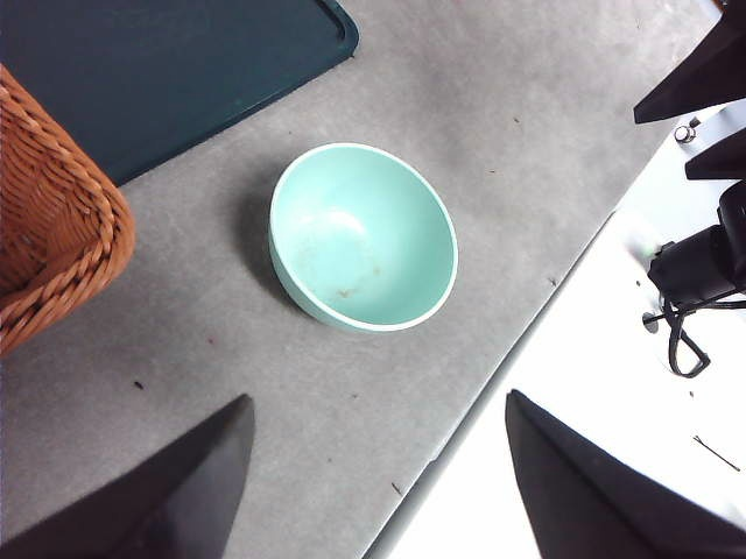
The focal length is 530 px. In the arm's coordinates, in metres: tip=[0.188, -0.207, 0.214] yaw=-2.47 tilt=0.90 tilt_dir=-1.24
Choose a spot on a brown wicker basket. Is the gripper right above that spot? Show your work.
Brown wicker basket: at (65, 220)
Spot straight below the gripper: (244, 489)
Gap right in the picture ≈ -0.105 m
Gap up in the picture ≈ 0.110 m
Picture right, in the arm's axes = (cos(yaw), sin(yaw)) = (cos(-2.47), sin(-2.47)) = (-0.783, -0.622)
Picture up, in the arm's axes = (-sin(yaw), cos(yaw)) = (0.622, -0.783)
Move = gap right * picture right + gap up * picture up = -0.105 * (-0.783, -0.622) + 0.110 * (0.622, -0.783) = (0.151, -0.021) m
New position = tip + move = (0.188, -0.207) + (0.151, -0.021) = (0.339, -0.228) m
Distance to move = sqrt(0.151^2 + (-0.021)^2) = 0.152 m
Lined up (within 0.02 m)? 0.152 >= 0.02, so no
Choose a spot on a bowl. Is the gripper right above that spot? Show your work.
Bowl: at (364, 250)
Spot straight below the gripper: (244, 489)
Gap right in the picture ≈ 0.063 m
Gap up in the picture ≈ 0.156 m
Picture right, in the arm's axes = (cos(yaw), sin(yaw)) = (cos(-2.47), sin(-2.47)) = (-0.783, -0.622)
Picture up, in the arm's axes = (-sin(yaw), cos(yaw)) = (0.622, -0.783)
Move = gap right * picture right + gap up * picture up = 0.063 * (-0.783, -0.622) + 0.156 * (0.622, -0.783) = (0.048, -0.161) m
New position = tip + move = (0.188, -0.207) + (0.048, -0.161) = (0.236, -0.368) m
Distance to move = sqrt(0.048^2 + (-0.161)^2) = 0.168 m
Lined up (within 0.02 m)? 0.168 >= 0.02, so no
